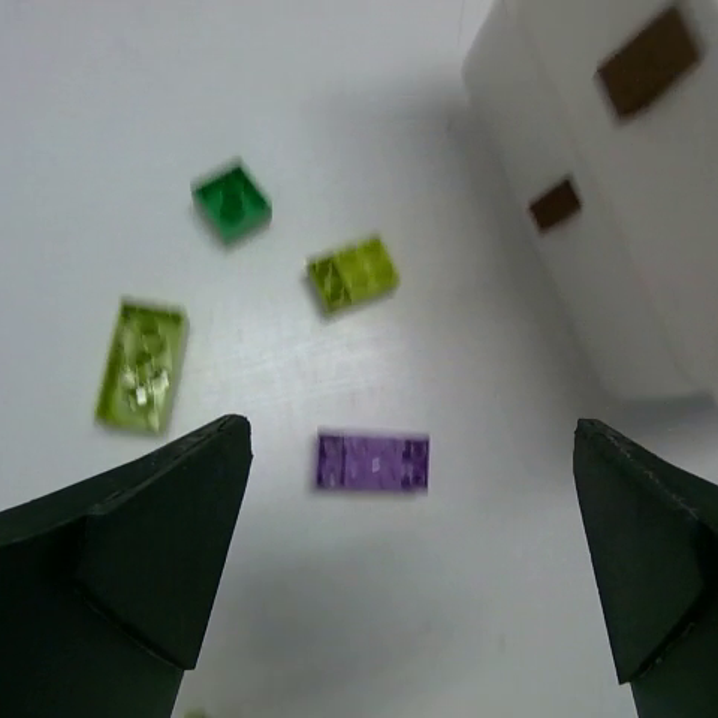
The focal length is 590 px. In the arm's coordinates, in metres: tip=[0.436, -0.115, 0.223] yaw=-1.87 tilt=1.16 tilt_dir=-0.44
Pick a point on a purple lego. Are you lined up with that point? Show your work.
Purple lego: pixel (356, 462)
Going straight down, the gripper lands at: (323, 477)
Error right in the image ≈ 0.018 m
Error up in the image ≈ 0.008 m
Image right, in the arm's axes = (cos(yaw), sin(yaw)) = (cos(-1.87), sin(-1.87)) = (-0.295, -0.956)
Image up, in the arm's axes = (-sin(yaw), cos(yaw)) = (0.956, -0.295)
Move = error right × image right + error up × image up = 0.018 × (-0.295, -0.956) + 0.008 × (0.956, -0.295) = (0.002, -0.020) m
New position = tip + move = (0.436, -0.115) + (0.002, -0.020) = (0.438, -0.135) m
Length of the move = √(0.002² + (-0.020)²) = 0.02010 m
Lined up (within 0.02 m)? 0.02010 ≥ 0.02, so no
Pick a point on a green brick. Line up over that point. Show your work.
Green brick: pixel (144, 362)
Going straight down, the gripper lands at: (323, 477)
Error right in the image ≈ -0.095 m
Error up in the image ≈ 0.056 m
Image right, in the arm's axes = (cos(yaw), sin(yaw)) = (cos(-1.87), sin(-1.87)) = (-0.295, -0.956)
Image up, in the arm's axes = (-sin(yaw), cos(yaw)) = (0.956, -0.295)
Move = error right × image right + error up × image up = -0.095 × (-0.295, -0.956) + 0.056 × (0.956, -0.295) = (0.082, 0.074) m
New position = tip + move = (0.436, -0.115) + (0.082, 0.074) = (0.518, -0.041) m
Length of the move = √(0.082² + 0.074²) = 0.110 m
Lined up before the move (within 0.02 m)? 0.110 ≥ 0.02, so no
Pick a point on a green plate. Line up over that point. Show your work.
Green plate: pixel (356, 275)
Going straight down, the gripper lands at: (323, 477)
Error right in the image ≈ 0.013 m
Error up in the image ≈ 0.115 m
Image right, in the arm's axes = (cos(yaw), sin(yaw)) = (cos(-1.87), sin(-1.87)) = (-0.295, -0.956)
Image up, in the arm's axes = (-sin(yaw), cos(yaw)) = (0.956, -0.295)
Move = error right × image right + error up × image up = 0.013 × (-0.295, -0.956) + 0.115 × (0.956, -0.295) = (0.106, -0.046) m
New position = tip + move = (0.436, -0.115) + (0.106, -0.046) = (0.542, -0.161) m
Length of the move = √(0.106² + (-0.046)²) = 0.116 m
Lined up before the move (within 0.02 m)? 0.116 ≥ 0.02, so no
